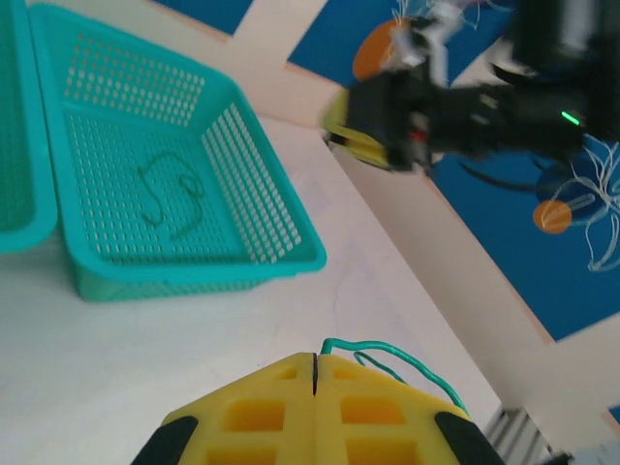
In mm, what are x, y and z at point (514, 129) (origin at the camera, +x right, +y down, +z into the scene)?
(150, -75, 277)

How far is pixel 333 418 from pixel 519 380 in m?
0.813

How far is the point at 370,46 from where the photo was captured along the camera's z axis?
78.8cm

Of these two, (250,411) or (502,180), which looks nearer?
(250,411)

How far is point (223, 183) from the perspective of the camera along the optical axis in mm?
536

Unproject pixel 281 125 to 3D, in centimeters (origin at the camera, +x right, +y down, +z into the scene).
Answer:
(-6.3, -23.2, 83.0)

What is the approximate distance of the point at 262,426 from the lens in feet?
0.237

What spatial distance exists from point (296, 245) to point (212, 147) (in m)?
0.220

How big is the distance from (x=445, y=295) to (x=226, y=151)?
552 millimetres

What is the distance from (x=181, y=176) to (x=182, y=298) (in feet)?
0.619

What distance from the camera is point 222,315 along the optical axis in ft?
1.398

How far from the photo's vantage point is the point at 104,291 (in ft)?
1.044

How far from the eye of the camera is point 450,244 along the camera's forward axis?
80.7 centimetres

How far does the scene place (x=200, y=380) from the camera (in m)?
0.363

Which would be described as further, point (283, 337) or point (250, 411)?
point (283, 337)

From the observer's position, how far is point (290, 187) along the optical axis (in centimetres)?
47.7

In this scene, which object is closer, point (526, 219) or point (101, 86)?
point (101, 86)
